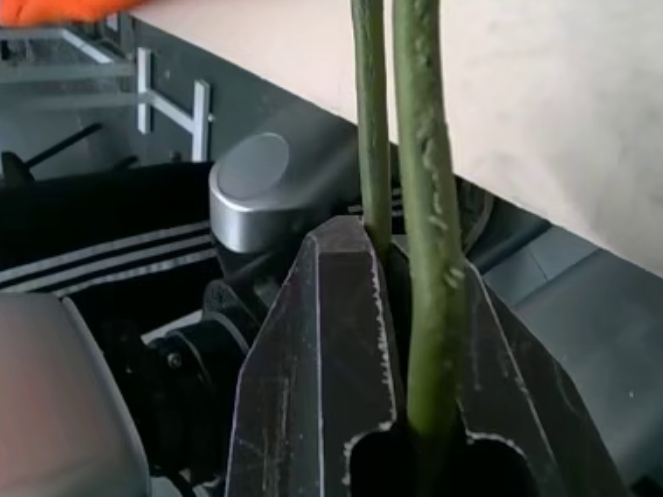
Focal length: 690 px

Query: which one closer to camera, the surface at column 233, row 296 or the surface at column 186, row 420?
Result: the surface at column 186, row 420
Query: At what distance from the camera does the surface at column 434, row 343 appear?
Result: 0.062 metres
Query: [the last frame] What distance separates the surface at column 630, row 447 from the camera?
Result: 0.290 metres
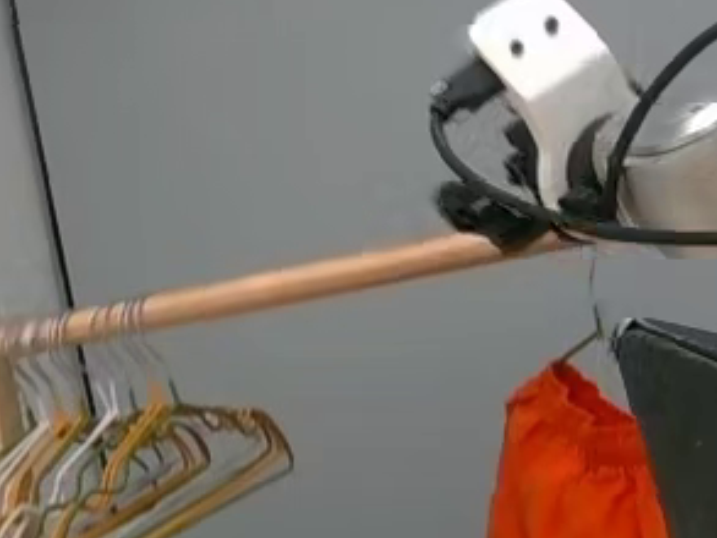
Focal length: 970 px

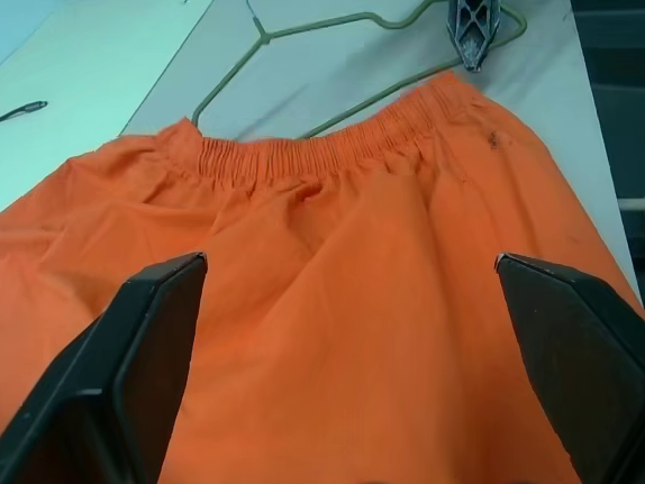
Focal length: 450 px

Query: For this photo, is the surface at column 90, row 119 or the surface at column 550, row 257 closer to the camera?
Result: the surface at column 550, row 257
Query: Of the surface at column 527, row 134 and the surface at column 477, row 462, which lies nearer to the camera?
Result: the surface at column 477, row 462
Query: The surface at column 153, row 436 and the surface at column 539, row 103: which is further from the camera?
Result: the surface at column 539, row 103
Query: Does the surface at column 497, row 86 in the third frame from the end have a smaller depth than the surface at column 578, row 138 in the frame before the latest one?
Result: yes
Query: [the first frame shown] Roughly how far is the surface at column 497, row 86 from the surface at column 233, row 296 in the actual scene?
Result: 0.263 metres
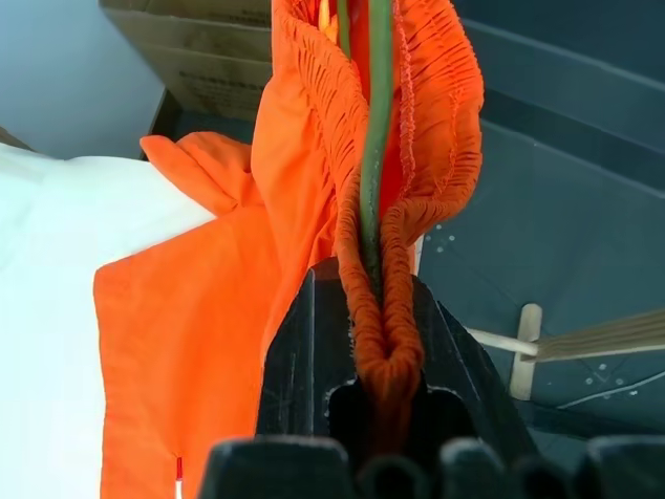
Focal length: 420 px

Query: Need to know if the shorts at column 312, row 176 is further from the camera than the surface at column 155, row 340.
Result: no
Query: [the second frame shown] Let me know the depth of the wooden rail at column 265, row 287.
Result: 0.703 metres
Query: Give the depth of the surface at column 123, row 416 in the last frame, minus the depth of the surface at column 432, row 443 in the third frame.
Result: 0.117 metres
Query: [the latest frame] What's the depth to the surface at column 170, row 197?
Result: 0.342 metres
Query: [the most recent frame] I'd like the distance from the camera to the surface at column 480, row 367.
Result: 0.064 metres
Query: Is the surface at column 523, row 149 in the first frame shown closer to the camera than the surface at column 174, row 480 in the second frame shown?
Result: yes
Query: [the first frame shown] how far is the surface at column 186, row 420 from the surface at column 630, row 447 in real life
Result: 0.191 metres
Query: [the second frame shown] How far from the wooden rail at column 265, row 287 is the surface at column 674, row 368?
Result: 0.609 metres
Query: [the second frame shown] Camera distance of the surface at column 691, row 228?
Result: 0.384 metres
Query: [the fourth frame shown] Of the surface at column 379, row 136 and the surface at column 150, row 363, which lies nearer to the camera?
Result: the surface at column 379, row 136
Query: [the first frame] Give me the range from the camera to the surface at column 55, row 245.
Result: 0.777 metres
